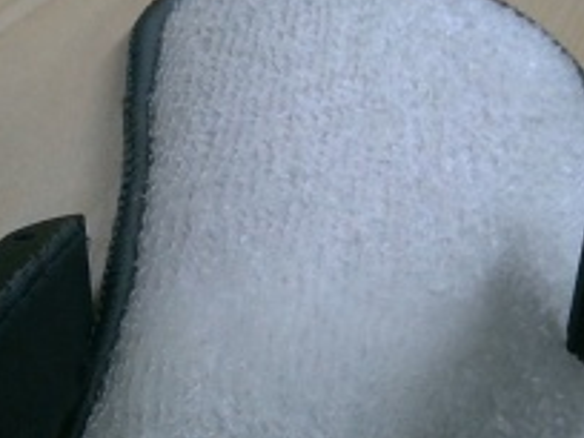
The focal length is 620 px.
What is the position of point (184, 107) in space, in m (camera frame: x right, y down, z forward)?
(-0.019, -0.020, 0.108)

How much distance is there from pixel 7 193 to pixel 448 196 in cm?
7.9

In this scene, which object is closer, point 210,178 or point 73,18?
point 210,178

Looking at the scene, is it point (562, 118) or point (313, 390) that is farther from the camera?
point (562, 118)

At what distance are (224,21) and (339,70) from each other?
0.025 meters

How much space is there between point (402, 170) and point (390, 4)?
4.5 centimetres

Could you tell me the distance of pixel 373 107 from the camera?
11.7cm

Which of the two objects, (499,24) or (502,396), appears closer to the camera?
(502,396)

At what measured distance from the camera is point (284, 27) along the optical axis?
12.4 cm

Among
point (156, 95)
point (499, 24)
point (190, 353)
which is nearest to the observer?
point (190, 353)

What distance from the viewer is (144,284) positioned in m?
0.093

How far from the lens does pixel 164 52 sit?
0.385 feet

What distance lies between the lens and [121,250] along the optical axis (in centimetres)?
9.5

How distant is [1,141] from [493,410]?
0.320ft

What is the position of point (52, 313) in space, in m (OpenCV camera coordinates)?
(-0.030, 0.012, 0.076)

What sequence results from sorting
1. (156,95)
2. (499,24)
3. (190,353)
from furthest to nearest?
1. (499,24)
2. (156,95)
3. (190,353)

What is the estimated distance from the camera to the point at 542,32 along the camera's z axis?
0.144 meters

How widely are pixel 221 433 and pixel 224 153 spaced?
0.045m

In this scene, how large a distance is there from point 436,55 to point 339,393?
2.91 inches

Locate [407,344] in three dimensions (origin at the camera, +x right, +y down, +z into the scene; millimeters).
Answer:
(18, 19, 96)

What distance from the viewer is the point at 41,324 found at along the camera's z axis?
73 millimetres

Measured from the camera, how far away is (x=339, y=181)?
0.106 m

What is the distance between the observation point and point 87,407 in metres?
0.085
